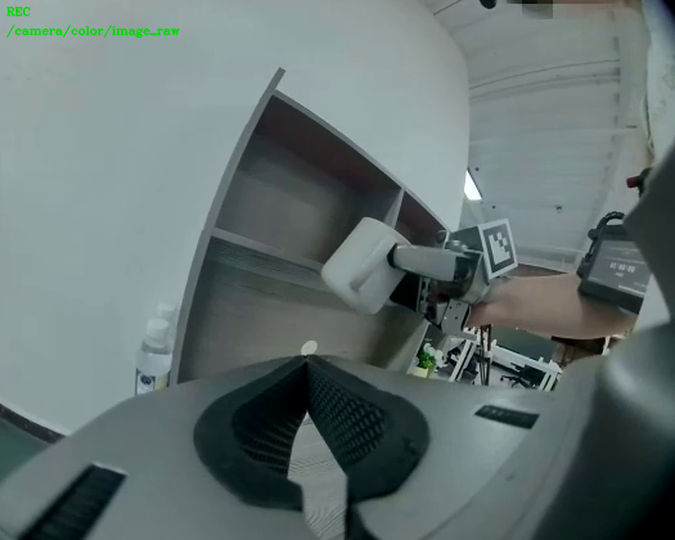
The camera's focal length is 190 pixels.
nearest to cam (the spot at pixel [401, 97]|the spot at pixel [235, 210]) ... the spot at pixel [235, 210]
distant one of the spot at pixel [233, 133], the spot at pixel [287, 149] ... the spot at pixel [287, 149]
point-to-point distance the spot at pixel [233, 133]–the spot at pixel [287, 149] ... 4.6 in
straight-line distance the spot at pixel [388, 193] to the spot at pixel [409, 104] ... 18.9 in
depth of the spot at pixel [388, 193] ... 16.3 in
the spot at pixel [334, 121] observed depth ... 16.1 in
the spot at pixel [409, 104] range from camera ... 22.0 in
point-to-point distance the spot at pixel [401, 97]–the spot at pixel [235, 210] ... 27.3 in
